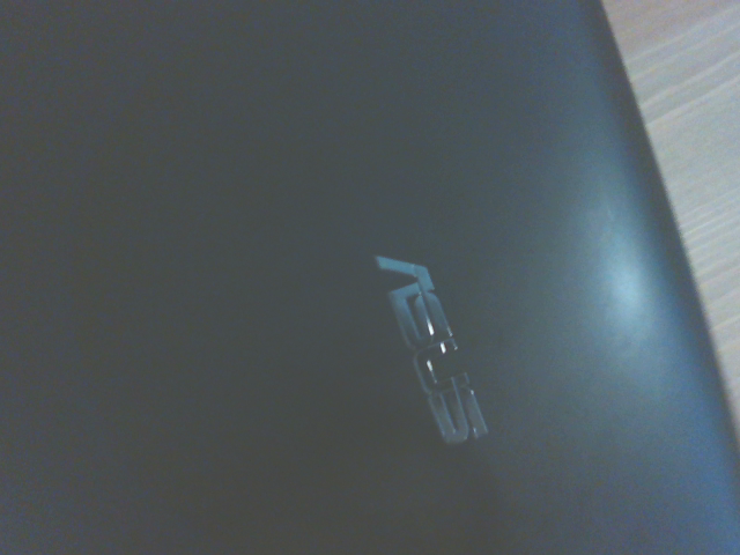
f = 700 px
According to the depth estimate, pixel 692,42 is 19.6 cm from the camera.
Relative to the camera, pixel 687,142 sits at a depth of 19.4 cm.
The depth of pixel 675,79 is 19.5 cm.
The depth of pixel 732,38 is 19.6 cm.
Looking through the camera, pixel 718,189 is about 19.3 cm away.
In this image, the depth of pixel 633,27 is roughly 19.5 cm.
